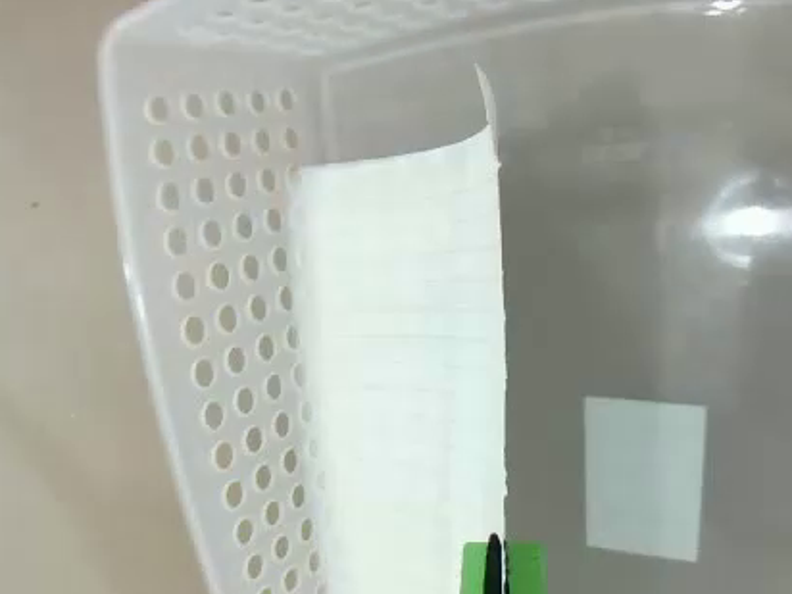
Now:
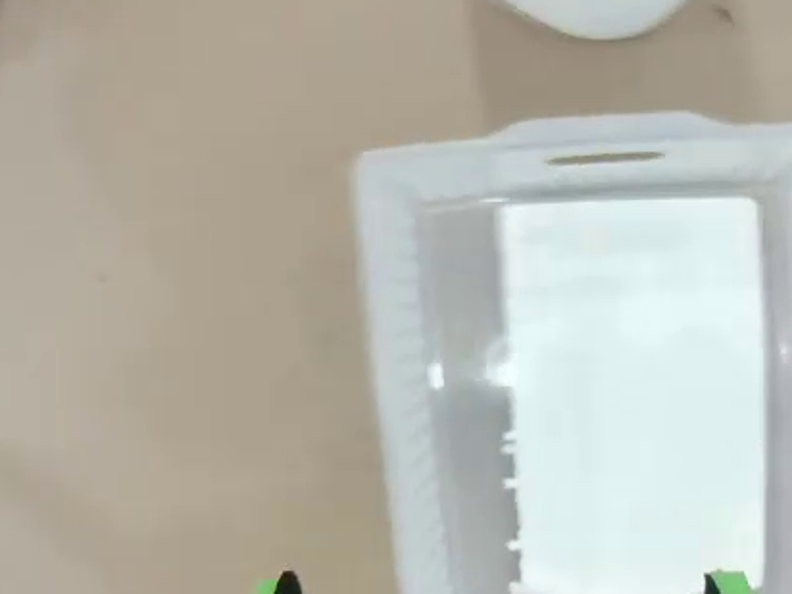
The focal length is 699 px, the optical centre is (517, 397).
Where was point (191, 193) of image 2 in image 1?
[87, 94]
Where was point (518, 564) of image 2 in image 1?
out of view
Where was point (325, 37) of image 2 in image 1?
out of view
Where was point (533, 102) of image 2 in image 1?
out of view
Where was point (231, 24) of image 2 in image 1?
out of view
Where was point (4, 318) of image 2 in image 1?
out of view
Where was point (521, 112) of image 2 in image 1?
out of view
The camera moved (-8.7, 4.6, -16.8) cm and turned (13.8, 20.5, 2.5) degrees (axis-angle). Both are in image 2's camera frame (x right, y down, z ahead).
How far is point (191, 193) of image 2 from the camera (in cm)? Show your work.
In image 1: (87, 94)
Lens distortion: too large to triangulate
Estimated depth ≈ 35.4 cm
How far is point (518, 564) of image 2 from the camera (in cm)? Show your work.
In image 1: out of view, so can't triangulate
Estimated depth ≈ 36.8 cm
